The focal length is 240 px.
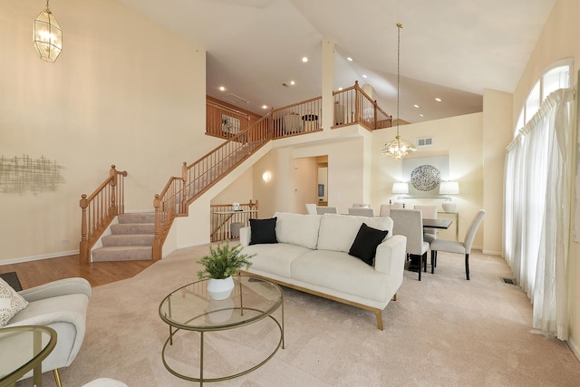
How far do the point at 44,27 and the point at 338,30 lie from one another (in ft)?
16.4

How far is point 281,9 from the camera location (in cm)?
561

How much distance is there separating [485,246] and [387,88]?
16.7 feet

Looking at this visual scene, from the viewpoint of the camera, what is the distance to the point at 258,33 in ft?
20.7

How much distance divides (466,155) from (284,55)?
18.0 feet

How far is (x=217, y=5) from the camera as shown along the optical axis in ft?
17.9

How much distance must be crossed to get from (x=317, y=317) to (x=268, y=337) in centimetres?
56

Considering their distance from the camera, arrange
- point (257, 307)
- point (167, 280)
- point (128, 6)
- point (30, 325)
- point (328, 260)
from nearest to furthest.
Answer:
point (30, 325) < point (257, 307) < point (328, 260) < point (167, 280) < point (128, 6)

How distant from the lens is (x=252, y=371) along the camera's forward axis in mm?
1646

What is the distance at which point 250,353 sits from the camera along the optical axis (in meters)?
1.83

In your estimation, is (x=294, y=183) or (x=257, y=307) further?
(x=294, y=183)

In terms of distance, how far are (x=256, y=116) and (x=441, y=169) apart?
26.2 ft

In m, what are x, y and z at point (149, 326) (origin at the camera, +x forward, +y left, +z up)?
(2.22, 1.28, -1.21)

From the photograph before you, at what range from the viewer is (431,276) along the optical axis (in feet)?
11.5

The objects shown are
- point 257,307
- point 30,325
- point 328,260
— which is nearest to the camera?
point 30,325

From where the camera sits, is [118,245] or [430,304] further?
[118,245]

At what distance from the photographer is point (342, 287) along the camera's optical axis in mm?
2361

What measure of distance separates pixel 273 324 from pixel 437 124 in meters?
5.70

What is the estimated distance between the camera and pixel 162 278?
3.46 m

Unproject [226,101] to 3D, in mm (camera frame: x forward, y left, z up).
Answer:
(9789, 2562, 3670)

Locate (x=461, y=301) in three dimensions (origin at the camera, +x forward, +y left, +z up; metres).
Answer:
(2.73, -1.92, -1.21)

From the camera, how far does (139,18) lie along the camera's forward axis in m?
5.70

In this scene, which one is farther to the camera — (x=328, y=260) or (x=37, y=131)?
(x=37, y=131)
